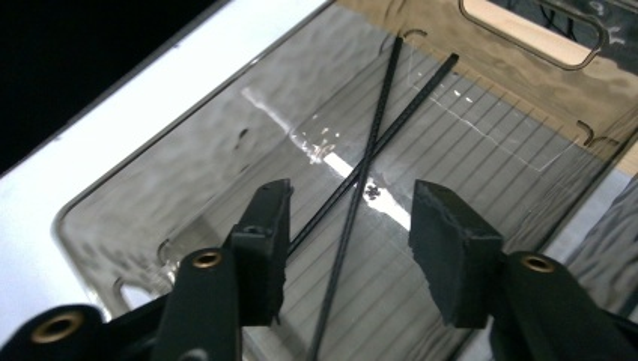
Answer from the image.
pixel column 521, row 77 distance from viewpoint: 0.218 m
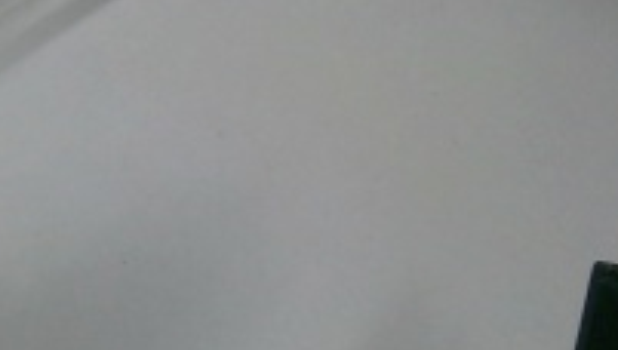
pixel column 10, row 102 distance from viewpoint: 0.181 m
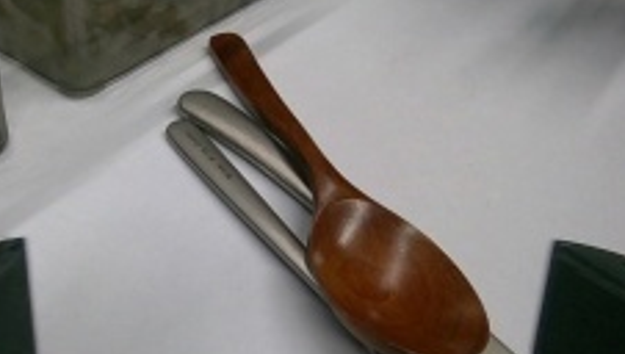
pixel column 117, row 59 distance from viewpoint: 0.239 m
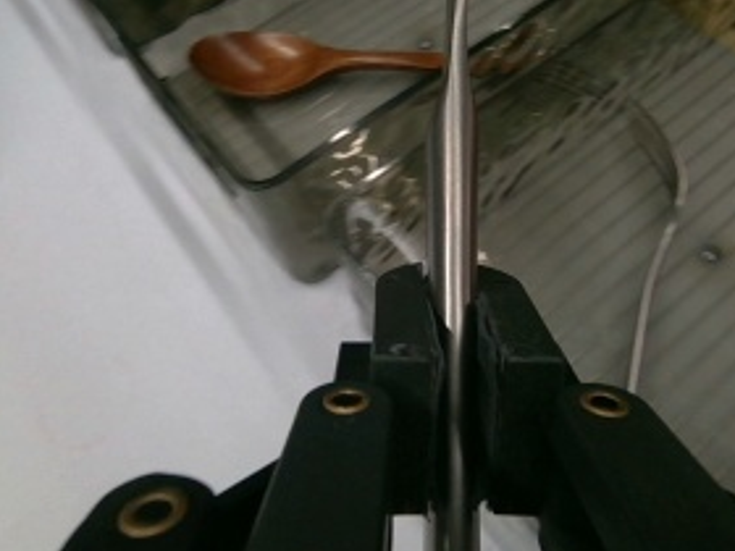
pixel column 704, row 211 distance from viewpoint: 0.238 m
